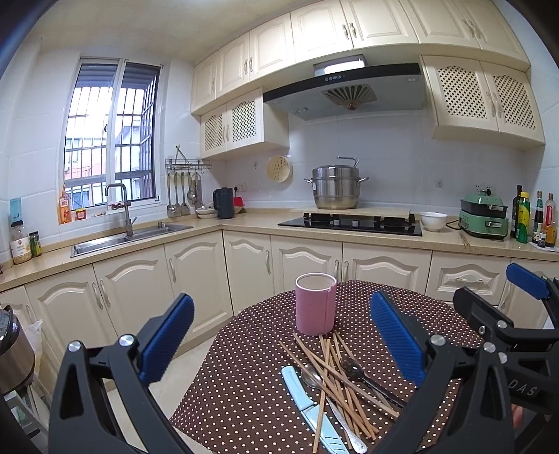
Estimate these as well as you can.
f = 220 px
The 3D distance between the spot at pixel (433, 244) and the spot at pixel (213, 317) comes to 53.7 inches.
The distance from the camera to the spot at pixel (213, 317) comes out to 53.5 inches.
Of the pair the spot at pixel (433, 244) and the spot at pixel (371, 95), the one farther out is the spot at pixel (371, 95).
Depth comparison of the spot at pixel (246, 386) and the spot at pixel (277, 97): the farther is the spot at pixel (277, 97).
The camera sees the spot at pixel (195, 238) at a depth of 47.9 inches.
Seen from the camera, the spot at pixel (380, 158) lies at a depth of 49.0 inches.
A straight line from the spot at pixel (371, 95) to the spot at pixel (277, 97) would be 22.3 inches long.
